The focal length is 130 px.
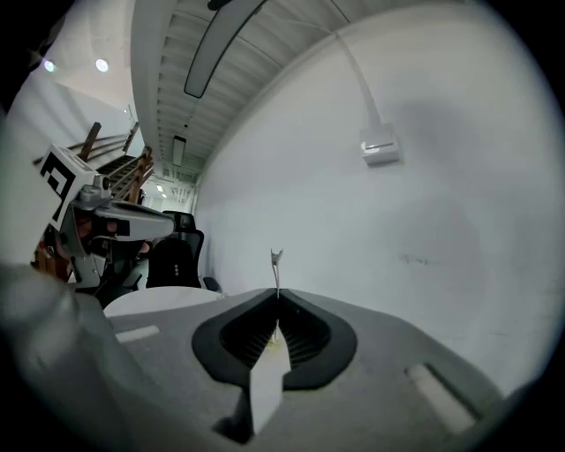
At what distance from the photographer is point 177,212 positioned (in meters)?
1.064

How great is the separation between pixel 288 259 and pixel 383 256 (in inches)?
11.42

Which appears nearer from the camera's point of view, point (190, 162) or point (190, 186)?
point (190, 162)

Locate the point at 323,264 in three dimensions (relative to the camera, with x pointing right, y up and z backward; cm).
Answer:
(12.8, -10.9, -34.7)

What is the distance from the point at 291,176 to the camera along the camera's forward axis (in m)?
0.491

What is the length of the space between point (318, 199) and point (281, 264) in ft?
0.860

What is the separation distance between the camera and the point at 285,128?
1.858ft

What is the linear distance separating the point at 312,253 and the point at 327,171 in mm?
251

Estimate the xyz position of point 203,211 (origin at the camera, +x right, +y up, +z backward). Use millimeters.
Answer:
(-1083, 197, -1816)

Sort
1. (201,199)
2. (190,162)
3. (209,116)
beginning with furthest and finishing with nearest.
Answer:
(190,162) > (201,199) > (209,116)

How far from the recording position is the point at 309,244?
393 millimetres

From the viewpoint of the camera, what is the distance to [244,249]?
691 millimetres

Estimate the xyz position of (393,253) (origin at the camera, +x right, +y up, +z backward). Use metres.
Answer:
(0.241, -0.060, -0.221)

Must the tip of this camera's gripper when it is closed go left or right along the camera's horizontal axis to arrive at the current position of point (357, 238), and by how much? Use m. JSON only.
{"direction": "right", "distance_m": 0.197}

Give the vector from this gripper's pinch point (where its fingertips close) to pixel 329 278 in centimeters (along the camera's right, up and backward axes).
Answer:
(14.7, -9.0, -21.8)

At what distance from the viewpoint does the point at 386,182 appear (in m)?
0.244

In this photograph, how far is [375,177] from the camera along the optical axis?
0.264 meters

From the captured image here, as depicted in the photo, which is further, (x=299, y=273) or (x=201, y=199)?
(x=201, y=199)

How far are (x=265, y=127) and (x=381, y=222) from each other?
2.745 ft

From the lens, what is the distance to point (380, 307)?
21.7cm

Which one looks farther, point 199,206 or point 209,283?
point 199,206

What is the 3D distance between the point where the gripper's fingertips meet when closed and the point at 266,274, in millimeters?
452

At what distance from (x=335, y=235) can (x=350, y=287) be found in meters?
0.137

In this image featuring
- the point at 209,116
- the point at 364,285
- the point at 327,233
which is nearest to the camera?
the point at 364,285

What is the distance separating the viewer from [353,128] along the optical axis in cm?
30.9

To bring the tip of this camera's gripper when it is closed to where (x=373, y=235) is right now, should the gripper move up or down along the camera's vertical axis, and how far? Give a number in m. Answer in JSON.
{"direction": "up", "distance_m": 0.029}

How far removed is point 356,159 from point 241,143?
1.029 meters
